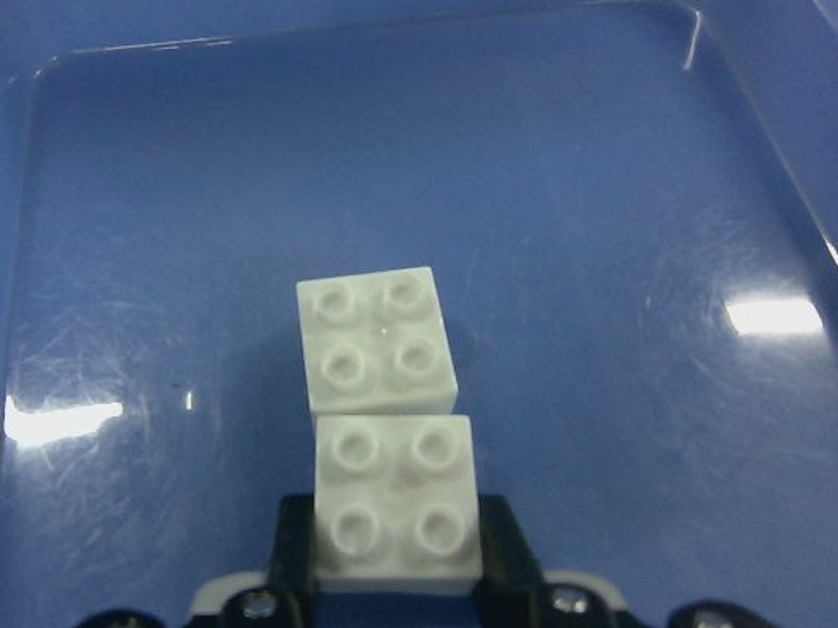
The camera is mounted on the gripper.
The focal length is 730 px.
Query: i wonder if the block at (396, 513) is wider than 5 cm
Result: no
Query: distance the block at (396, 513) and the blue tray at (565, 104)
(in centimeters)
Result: From the block at (396, 513) to the blue tray at (565, 104) it is 14.0 cm.
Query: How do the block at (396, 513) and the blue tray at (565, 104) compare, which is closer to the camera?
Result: In the depth comparison of the block at (396, 513) and the blue tray at (565, 104), the closer one is the block.
